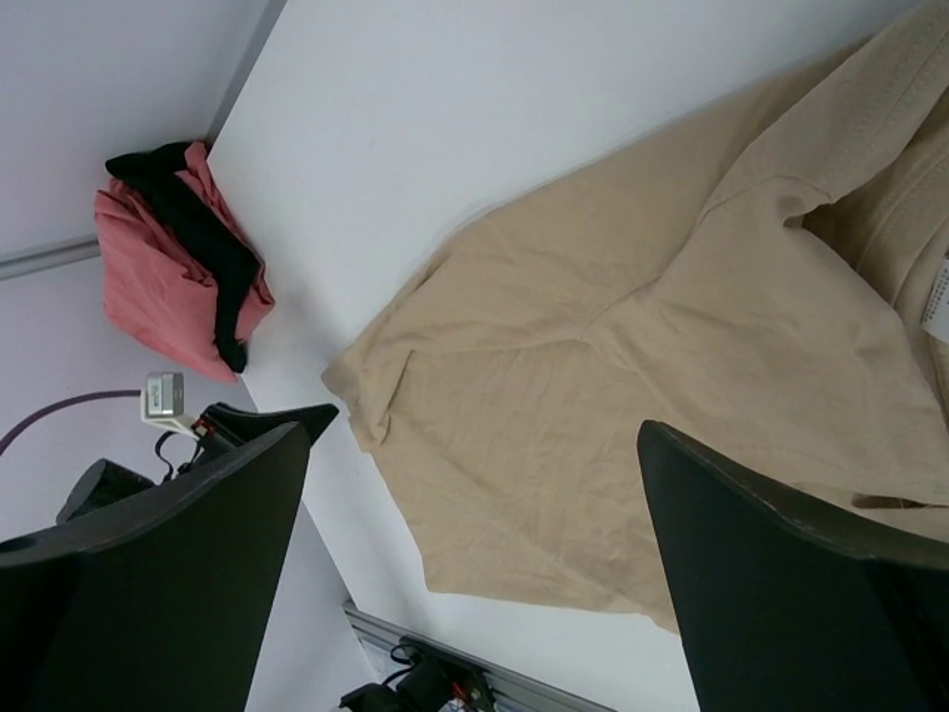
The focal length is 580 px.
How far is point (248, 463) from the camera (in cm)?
11.2
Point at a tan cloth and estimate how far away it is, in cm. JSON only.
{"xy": [660, 285], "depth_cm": 32.1}
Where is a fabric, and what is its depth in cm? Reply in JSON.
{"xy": [186, 288], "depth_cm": 69.1}
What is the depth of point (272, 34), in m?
0.51
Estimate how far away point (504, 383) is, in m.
0.47
